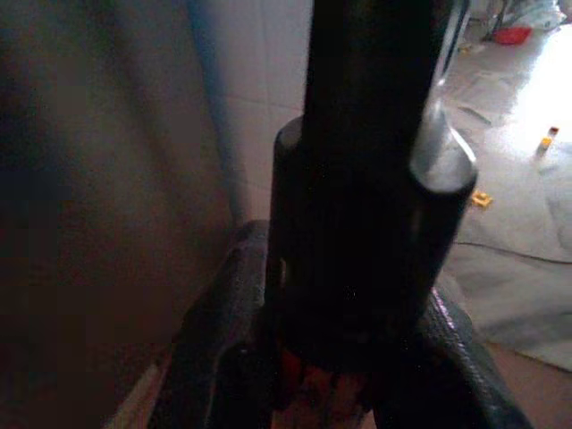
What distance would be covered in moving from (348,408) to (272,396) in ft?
0.052

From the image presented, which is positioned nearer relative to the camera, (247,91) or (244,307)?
(244,307)

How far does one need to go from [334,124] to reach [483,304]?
3.326 ft

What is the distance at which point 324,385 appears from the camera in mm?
66

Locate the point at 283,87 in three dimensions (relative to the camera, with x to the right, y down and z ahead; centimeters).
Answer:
(-0.8, -24.6, 70.5)

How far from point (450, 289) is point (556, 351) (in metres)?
0.253

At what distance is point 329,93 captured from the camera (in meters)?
0.057

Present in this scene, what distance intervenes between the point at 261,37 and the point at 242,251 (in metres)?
0.674

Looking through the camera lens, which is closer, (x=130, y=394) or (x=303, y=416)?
(x=303, y=416)

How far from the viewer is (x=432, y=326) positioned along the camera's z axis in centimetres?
6.2

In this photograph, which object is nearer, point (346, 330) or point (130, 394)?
point (346, 330)

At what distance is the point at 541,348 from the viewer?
835 mm

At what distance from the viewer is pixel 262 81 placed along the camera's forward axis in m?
0.720

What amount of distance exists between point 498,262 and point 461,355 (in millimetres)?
1118

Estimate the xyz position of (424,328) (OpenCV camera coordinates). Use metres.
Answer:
(0.023, 0.020, 0.062)

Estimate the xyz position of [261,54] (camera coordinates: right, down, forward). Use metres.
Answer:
(-0.050, -0.301, 0.684)

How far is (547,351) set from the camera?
83.0 centimetres

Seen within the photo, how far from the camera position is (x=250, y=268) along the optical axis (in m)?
0.071

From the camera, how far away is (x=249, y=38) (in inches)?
26.58

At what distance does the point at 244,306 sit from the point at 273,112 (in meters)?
0.725

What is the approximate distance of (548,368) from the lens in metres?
0.804
